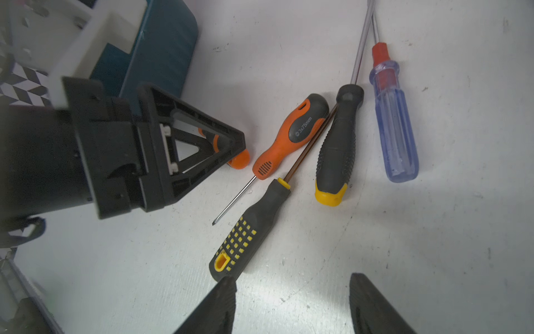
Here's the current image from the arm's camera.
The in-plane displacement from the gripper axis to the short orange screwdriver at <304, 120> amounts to 1.5 centimetres right and 5.7 centimetres up.
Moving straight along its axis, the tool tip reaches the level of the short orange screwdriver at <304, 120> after 9.0 centimetres.
